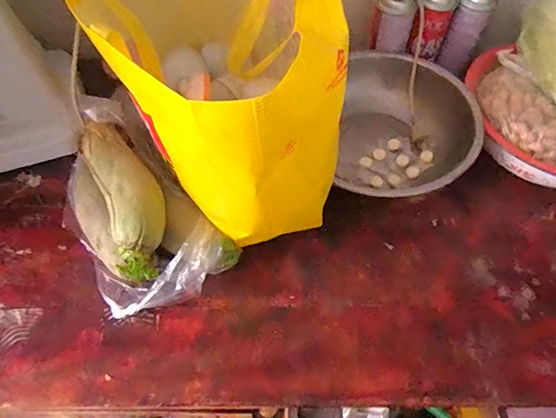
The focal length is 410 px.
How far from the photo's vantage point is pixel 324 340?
1.726 feet

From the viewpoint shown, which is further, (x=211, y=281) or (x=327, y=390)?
(x=211, y=281)

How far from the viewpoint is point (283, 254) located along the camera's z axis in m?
0.58

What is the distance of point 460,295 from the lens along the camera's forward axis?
1.846 feet

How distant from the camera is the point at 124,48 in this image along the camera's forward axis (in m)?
0.42

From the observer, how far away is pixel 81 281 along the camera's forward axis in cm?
57.3

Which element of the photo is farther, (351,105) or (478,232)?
(351,105)

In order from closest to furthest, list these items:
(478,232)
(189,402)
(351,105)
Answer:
(189,402) < (478,232) < (351,105)

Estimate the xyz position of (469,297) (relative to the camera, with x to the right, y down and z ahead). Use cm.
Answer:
(26.1, 12.1, 56.0)

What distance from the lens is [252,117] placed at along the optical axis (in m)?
0.35

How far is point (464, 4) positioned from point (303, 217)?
0.46m

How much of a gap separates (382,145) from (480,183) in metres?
0.17

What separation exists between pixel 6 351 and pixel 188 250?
26.3 cm

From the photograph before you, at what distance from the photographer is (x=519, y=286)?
1.860ft

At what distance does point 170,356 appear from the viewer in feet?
1.67

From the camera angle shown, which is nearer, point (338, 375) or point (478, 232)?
point (338, 375)

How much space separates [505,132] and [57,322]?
2.232 ft

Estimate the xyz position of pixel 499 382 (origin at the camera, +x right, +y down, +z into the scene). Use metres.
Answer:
(0.266, 0.208, 0.495)

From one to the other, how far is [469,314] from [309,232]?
24.0cm

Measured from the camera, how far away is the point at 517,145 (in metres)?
0.60

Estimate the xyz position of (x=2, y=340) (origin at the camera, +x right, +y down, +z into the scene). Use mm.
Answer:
(-350, 167, 524)

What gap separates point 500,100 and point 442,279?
281mm

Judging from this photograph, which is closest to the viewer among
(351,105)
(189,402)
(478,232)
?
(189,402)
